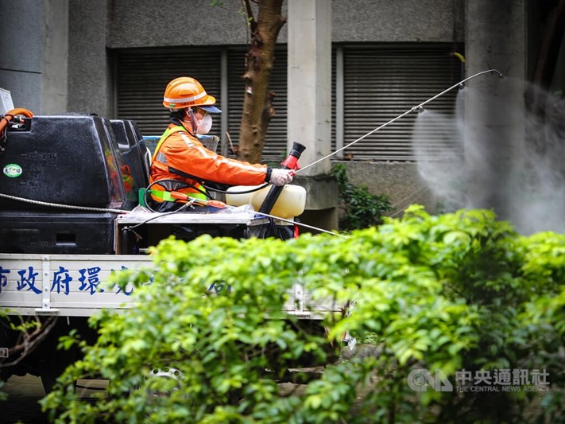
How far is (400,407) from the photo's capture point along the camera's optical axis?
682 centimetres

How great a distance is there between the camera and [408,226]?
7.41 meters

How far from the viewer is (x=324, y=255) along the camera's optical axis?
24.8ft

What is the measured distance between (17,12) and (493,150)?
47.5ft

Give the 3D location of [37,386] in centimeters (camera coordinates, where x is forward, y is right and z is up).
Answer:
(1496, -216, -154)

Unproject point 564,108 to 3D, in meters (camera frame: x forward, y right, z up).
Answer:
(23.09, 3.84, 1.41)

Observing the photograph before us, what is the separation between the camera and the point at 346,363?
763 centimetres

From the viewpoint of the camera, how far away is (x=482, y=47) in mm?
8438

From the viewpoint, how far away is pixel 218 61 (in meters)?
27.6

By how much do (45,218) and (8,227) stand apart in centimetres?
27

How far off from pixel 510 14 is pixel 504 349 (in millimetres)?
1355

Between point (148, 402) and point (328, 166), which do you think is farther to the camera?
point (328, 166)

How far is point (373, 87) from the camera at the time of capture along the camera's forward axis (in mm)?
26996

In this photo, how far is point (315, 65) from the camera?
74.8 feet

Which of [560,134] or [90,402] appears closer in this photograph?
[90,402]

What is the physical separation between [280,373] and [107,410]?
2.63ft

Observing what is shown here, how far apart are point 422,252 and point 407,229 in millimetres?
165

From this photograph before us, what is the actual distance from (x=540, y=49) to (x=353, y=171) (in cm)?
479

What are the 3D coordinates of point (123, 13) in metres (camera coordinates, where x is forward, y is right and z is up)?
(27.50, -2.58, 3.21)

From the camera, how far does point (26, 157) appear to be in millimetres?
11901

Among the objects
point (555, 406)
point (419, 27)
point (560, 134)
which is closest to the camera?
point (555, 406)

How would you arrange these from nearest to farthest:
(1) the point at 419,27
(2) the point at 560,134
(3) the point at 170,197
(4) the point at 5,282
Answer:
(4) the point at 5,282
(3) the point at 170,197
(2) the point at 560,134
(1) the point at 419,27

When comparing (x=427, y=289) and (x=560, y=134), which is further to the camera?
(x=560, y=134)
